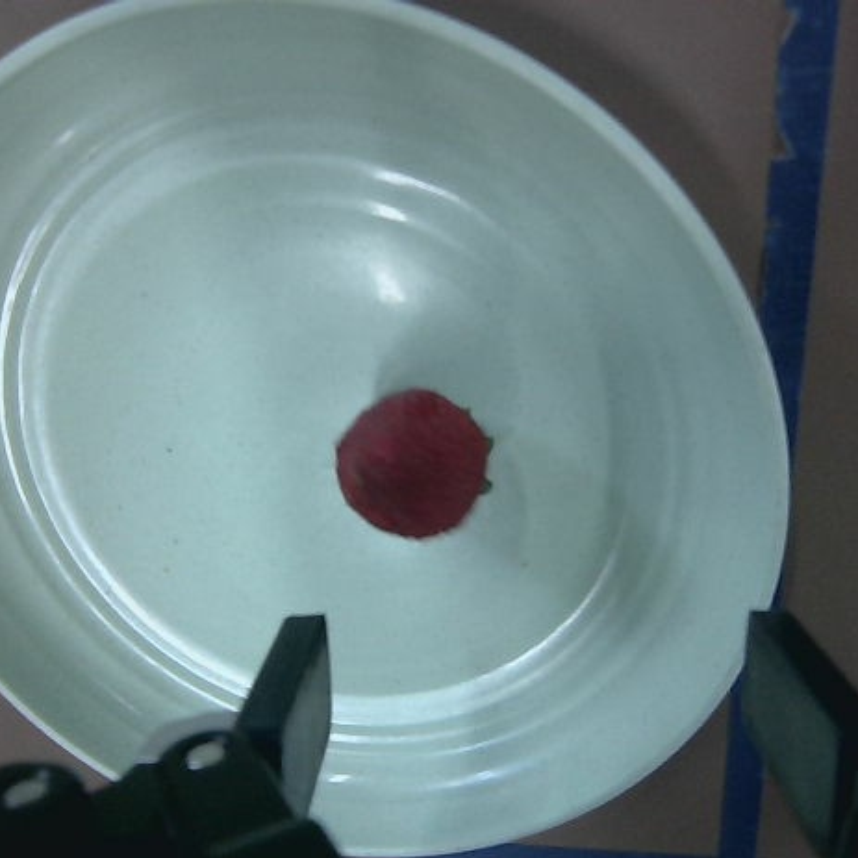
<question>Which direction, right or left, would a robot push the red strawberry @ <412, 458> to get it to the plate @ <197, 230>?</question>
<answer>Left.</answer>
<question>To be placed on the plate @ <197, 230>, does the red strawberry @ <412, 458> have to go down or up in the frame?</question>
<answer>Up.</answer>
